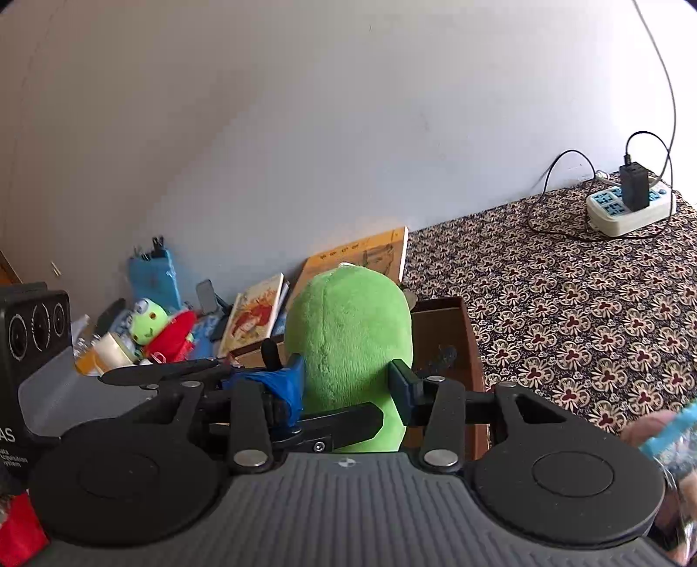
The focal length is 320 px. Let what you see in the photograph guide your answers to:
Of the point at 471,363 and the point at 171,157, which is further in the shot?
the point at 171,157

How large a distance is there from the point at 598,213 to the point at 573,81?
0.884ft

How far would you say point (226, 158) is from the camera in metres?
0.676

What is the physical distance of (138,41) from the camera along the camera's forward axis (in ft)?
1.646

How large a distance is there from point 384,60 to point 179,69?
1.521 ft

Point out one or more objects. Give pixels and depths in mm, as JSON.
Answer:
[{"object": "rounded green plush toy", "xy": [348, 339], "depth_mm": 139}]

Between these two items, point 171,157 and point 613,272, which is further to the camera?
point 171,157

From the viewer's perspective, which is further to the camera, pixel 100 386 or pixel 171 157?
pixel 171 157

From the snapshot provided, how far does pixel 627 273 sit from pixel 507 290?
187mm

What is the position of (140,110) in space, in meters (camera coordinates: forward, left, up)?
(0.623, 0.537, 0.447)

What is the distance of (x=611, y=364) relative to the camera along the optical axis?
0.256 m

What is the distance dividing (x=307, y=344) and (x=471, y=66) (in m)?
0.575

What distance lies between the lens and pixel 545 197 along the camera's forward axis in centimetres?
54.6

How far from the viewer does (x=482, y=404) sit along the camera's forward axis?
0.081 meters

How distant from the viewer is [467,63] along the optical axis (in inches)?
17.99

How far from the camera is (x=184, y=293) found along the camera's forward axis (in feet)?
2.964

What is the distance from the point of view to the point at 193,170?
27.92 inches

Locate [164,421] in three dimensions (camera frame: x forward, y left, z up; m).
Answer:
(0.071, 0.049, -0.037)
